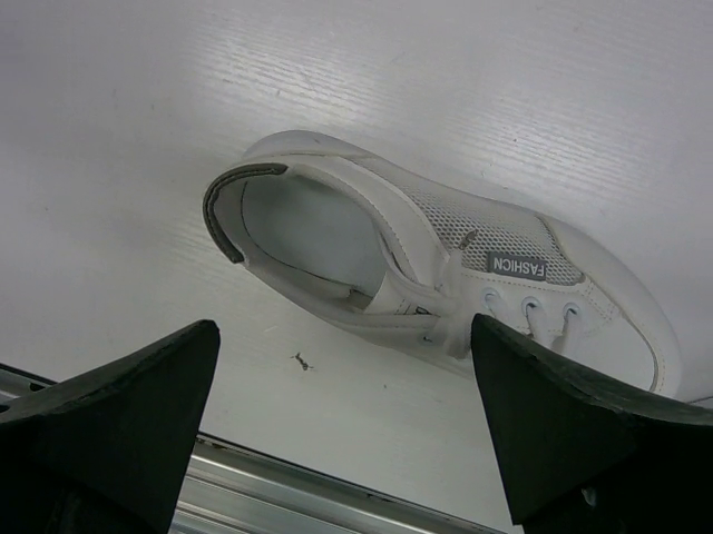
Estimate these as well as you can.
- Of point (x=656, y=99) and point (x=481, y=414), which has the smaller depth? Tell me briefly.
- Looks like point (x=656, y=99).
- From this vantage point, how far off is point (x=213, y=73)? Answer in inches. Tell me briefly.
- Estimated at 9.0in.
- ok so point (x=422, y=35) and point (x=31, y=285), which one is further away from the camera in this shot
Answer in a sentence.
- Point (x=31, y=285) is further.
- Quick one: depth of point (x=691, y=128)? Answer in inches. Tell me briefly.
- Somewhere near 8.4in.
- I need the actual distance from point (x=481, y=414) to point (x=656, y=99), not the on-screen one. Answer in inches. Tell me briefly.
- Best guess: 7.5in.
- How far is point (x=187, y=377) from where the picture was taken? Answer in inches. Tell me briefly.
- 4.8in, roughly.
